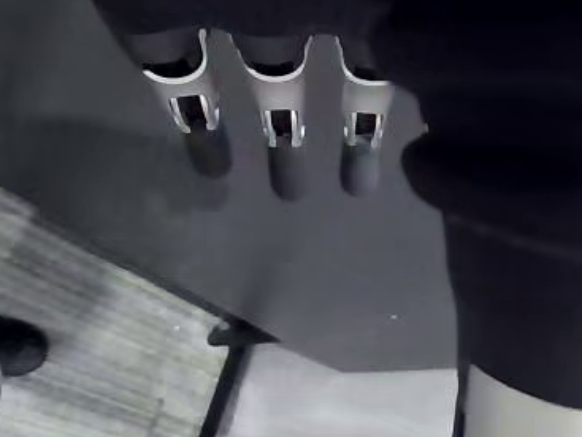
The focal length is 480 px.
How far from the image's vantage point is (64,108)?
0.25m

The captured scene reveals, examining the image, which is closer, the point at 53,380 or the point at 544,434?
the point at 544,434

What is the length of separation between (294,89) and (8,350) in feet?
2.05

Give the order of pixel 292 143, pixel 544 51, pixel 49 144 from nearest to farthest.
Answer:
pixel 544 51
pixel 292 143
pixel 49 144

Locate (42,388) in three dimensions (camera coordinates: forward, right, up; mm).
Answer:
(666, -310, -219)

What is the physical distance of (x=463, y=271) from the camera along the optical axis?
0.06m

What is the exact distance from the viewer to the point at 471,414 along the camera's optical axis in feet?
0.25

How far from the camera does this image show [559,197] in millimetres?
47

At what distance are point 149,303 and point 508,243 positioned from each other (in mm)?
766

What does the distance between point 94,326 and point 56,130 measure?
1.695 ft

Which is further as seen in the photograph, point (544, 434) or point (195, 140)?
point (195, 140)

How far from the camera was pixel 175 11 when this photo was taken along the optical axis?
0.08 m

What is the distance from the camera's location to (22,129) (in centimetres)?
27.3

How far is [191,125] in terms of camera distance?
0.15m

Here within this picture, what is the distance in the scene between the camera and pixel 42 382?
66.7 cm

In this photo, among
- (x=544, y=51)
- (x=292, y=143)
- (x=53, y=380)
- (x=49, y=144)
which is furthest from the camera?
(x=53, y=380)

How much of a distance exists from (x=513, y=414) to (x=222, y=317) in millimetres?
788

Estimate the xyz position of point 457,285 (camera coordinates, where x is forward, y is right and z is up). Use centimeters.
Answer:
(6.8, 2.5, -1.0)

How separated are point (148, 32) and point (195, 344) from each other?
751 mm

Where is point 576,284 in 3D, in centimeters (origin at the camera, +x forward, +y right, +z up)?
(5.1, 3.3, -0.8)

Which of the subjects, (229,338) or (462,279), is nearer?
(462,279)

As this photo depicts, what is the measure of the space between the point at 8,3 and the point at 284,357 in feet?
2.12

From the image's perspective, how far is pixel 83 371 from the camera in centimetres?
70.0
